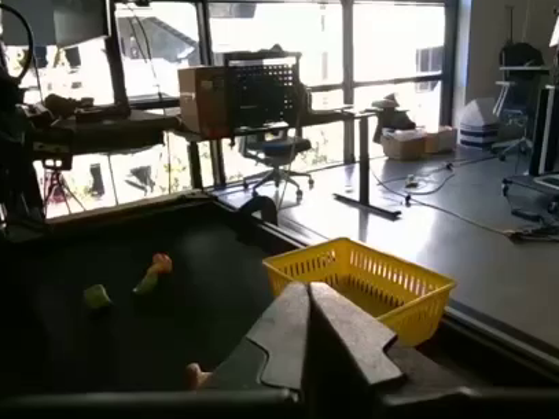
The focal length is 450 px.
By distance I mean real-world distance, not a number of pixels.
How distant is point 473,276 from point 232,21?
2763mm

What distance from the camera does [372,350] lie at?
6.9 cm

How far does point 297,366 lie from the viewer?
0.064 m

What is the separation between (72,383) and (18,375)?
56 millimetres

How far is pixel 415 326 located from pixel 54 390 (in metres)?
0.306

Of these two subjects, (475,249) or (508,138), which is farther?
(508,138)

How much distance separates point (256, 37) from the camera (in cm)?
391.1

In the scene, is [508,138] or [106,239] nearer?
[106,239]

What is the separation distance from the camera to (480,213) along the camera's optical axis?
351.0cm

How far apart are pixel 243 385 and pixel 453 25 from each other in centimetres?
573.3

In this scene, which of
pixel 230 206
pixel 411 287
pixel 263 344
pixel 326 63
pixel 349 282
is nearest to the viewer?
pixel 263 344

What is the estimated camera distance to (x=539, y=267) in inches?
100.02

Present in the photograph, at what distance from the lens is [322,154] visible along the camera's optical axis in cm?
462.6

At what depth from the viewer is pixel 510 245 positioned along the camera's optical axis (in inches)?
113.34

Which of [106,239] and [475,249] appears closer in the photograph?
[106,239]

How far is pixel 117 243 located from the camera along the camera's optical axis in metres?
0.703

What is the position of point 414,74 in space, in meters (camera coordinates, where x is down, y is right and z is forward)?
(-1.467, 1.466, 4.929)

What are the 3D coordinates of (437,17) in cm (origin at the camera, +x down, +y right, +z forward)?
(-207.8, 170.5, 489.8)

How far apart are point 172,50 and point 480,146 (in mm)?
4148

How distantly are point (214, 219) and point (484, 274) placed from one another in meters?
2.140

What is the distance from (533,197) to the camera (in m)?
3.807

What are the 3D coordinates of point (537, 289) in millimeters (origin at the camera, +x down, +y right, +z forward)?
(411, 1331, 2289)

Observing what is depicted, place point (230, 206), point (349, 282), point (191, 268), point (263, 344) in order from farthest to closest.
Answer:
point (230, 206) > point (191, 268) > point (349, 282) > point (263, 344)
